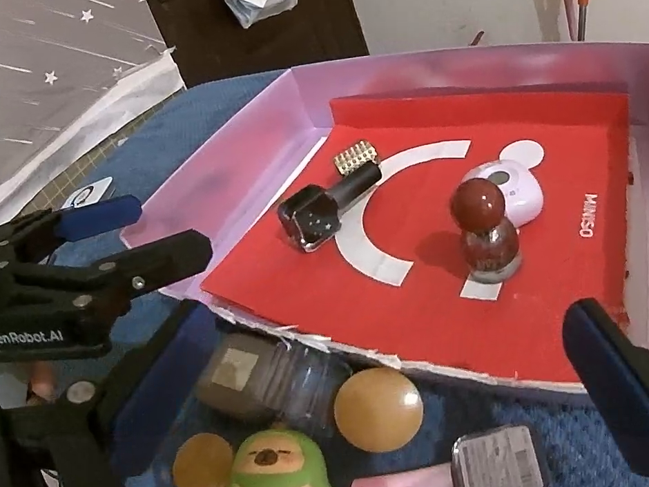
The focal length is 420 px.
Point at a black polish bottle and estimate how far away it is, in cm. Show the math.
Position in the image: (328, 210)
Opposite edges: (287, 233), (381, 172)
Size in the image = √((381 − 287)² + (233 − 172)²) = 112 px
Real size ≈ 7.8 cm
Distance from the camera = focal length × real size / size in the image = 420 × 7.8 / 112 = 29.2 cm
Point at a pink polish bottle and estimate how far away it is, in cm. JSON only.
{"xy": [456, 476], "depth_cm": 13.0}
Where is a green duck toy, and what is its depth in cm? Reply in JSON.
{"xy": [276, 476], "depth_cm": 13.3}
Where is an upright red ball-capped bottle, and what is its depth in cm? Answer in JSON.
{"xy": [487, 234], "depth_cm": 20.5}
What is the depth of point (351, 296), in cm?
23.7
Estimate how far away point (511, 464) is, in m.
0.126
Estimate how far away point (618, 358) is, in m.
0.076
